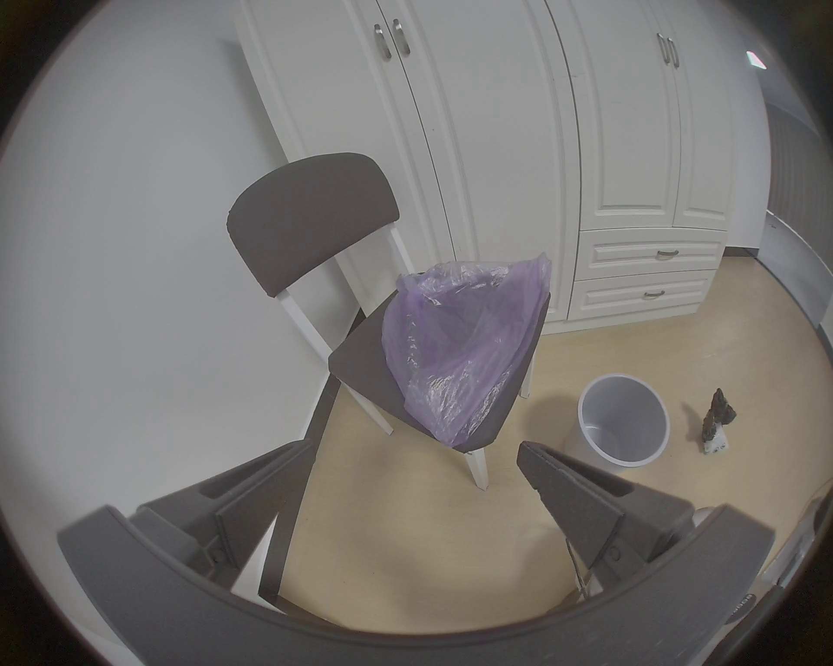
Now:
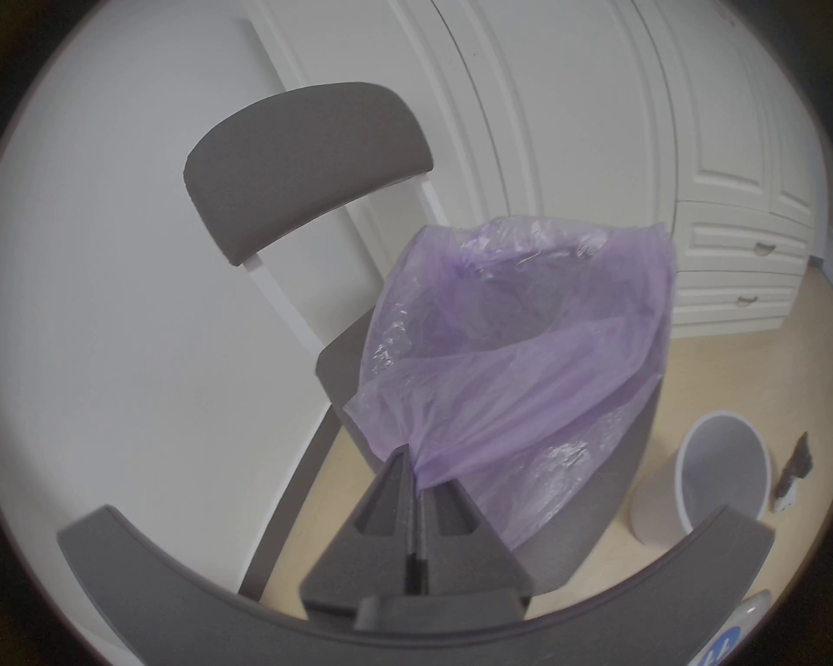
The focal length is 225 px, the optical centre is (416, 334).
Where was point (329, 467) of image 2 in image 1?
[320, 459]
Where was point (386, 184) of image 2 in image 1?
[368, 233]
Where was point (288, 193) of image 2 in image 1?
[308, 245]
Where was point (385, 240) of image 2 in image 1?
[358, 266]
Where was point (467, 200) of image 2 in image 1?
[423, 238]
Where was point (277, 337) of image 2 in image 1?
[270, 349]
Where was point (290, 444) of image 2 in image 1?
[287, 441]
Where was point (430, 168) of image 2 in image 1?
[397, 218]
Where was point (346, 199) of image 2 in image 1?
[345, 246]
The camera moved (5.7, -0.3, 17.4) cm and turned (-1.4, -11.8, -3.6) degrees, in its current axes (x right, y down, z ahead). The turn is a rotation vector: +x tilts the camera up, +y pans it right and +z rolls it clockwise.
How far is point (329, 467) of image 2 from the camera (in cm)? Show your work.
In image 1: (320, 459)
Lens distortion: too large to triangulate
Estimated depth ≈ 65.1 cm
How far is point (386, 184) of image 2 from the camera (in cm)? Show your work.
In image 1: (368, 233)
Lens distortion: too large to triangulate
Estimated depth ≈ 33.5 cm
